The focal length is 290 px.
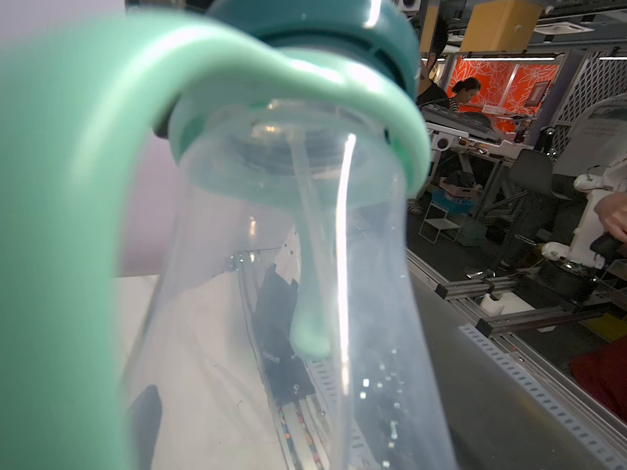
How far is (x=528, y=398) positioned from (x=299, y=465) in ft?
2.23

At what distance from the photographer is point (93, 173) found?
48 mm

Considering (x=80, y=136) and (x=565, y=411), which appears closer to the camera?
(x=80, y=136)

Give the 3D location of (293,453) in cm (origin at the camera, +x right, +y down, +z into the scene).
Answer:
(-0.5, 4.5, 6.4)

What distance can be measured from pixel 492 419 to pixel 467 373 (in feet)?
0.27

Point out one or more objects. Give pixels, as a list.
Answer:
- mint bottle [267, 290]

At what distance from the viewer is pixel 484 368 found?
61.8 cm

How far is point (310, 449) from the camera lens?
0.611ft

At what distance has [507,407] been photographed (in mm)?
551

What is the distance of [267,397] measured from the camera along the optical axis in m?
0.12

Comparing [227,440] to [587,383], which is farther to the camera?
[587,383]

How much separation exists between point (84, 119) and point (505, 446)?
0.63 m

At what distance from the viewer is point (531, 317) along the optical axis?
29.51 inches

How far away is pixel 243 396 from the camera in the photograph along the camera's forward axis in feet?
0.41

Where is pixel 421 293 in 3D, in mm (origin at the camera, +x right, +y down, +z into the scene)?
(274, 142, 805)

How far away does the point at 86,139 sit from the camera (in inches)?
1.84

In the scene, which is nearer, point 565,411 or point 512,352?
point 565,411

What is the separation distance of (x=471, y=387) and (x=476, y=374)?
0.04 meters
